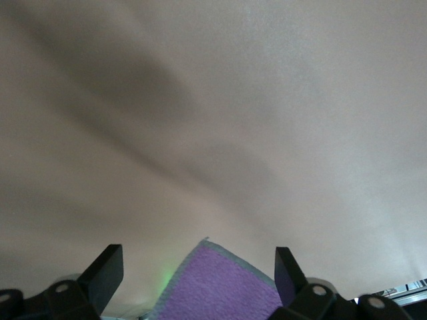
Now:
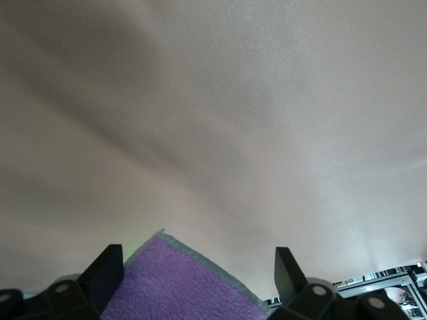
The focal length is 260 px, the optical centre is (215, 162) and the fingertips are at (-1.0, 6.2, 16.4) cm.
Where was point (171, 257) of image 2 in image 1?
[222, 264]
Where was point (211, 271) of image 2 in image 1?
[257, 277]
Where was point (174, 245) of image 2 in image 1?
[223, 253]
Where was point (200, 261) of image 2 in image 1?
[247, 268]
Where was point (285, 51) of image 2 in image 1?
[302, 76]
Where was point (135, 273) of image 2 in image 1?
[189, 278]
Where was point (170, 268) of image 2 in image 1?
[222, 273]
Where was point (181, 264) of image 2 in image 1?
[231, 270]
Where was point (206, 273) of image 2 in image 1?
[253, 279]
